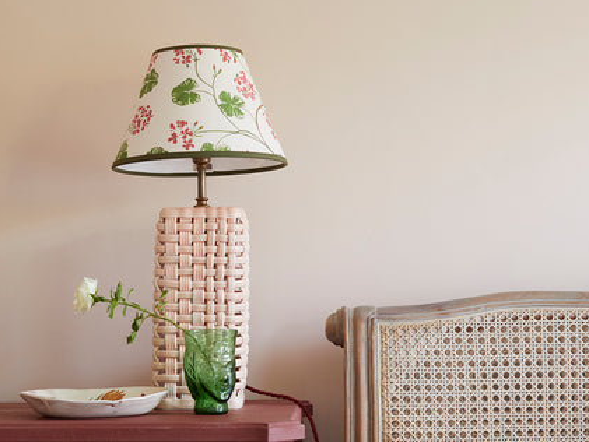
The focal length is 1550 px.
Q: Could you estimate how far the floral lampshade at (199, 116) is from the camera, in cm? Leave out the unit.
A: 211.9
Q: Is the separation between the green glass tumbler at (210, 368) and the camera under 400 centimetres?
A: yes
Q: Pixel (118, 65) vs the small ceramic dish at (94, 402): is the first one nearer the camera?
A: no
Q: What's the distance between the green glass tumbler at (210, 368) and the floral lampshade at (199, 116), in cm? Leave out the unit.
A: 35.1
